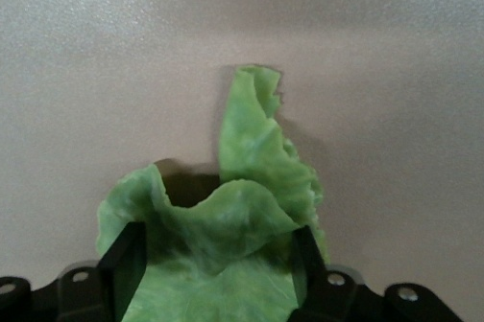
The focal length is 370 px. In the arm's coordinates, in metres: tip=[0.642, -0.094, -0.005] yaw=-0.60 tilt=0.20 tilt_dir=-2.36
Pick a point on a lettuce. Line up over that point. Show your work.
Lettuce: pixel (218, 233)
Spot straight below the gripper: (217, 251)
Gap right in the picture ≈ 0.003 m
Gap up in the picture ≈ 0.025 m
Picture right, in the arm's axes = (cos(yaw), sin(yaw)) = (cos(-0.60), sin(-0.60)) = (0.825, -0.565)
Picture up, in the arm's axes = (-sin(yaw), cos(yaw)) = (0.565, 0.825)
Move = gap right × picture right + gap up × picture up = 0.003 × (0.825, -0.565) + 0.025 × (0.565, 0.825) = (0.017, 0.019) m
New position = tip + move = (0.642, -0.094) + (0.017, 0.019) = (0.659, -0.075) m
Distance to move = √(0.017² + 0.019²) = 0.025 m
Lined up before the move (within 0.02 m)? 0.025 ≥ 0.02, so no
